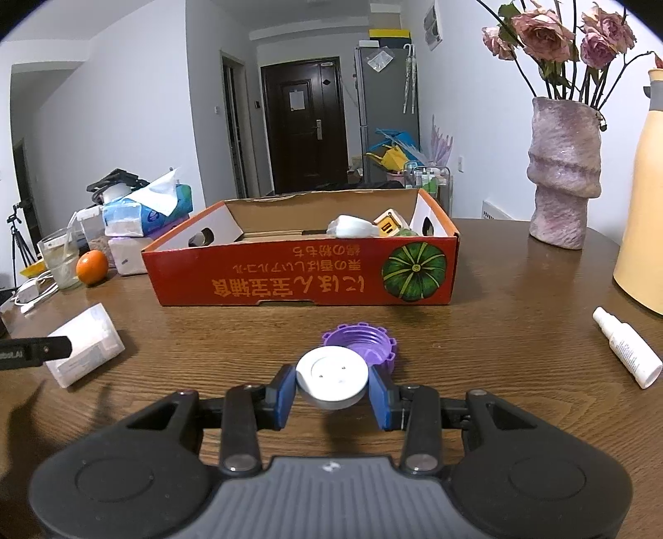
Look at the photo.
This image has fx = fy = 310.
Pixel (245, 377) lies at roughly 225 millimeters from the camera.
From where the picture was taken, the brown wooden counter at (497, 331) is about 246 millimeters away.
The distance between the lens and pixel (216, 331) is 281 millimeters.
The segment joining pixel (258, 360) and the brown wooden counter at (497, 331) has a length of 207 millimeters.
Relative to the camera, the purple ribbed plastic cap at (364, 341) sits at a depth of 226 millimeters.
